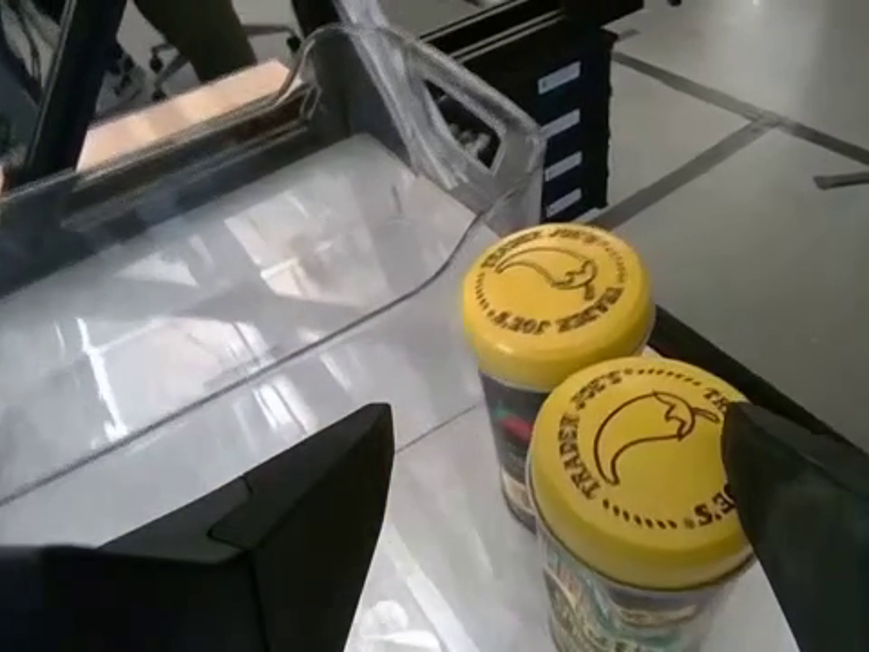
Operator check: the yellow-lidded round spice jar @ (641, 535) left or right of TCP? right
